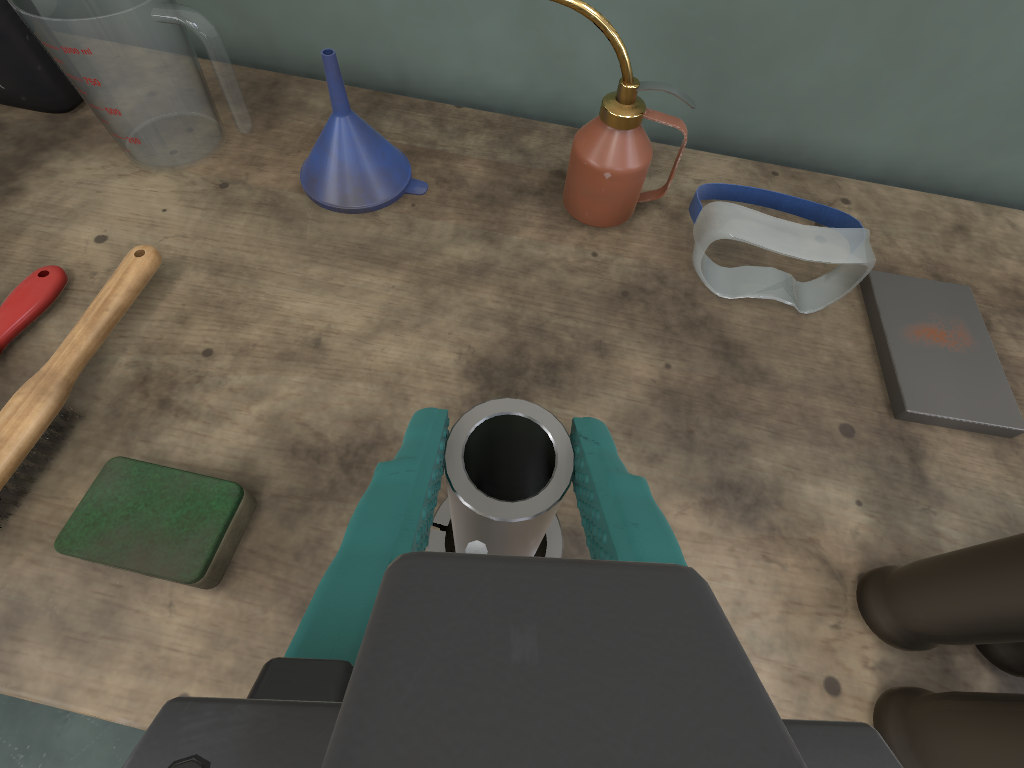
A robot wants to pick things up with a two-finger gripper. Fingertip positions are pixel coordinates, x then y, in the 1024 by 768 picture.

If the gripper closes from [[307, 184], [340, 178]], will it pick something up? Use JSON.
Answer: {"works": false, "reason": "finger_hits_object"}

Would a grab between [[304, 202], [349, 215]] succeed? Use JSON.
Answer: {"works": false, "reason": "misses"}

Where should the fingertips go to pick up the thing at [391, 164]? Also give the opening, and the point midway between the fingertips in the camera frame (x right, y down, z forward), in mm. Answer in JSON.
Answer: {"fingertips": [[319, 92], [354, 88]], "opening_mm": 31, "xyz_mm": [-159, -266, 455]}

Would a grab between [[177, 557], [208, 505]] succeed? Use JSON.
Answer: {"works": false, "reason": "too_narrow"}

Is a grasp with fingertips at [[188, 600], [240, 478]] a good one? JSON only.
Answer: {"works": true}

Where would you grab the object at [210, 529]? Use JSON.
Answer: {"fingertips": [[133, 592], [203, 466]]}

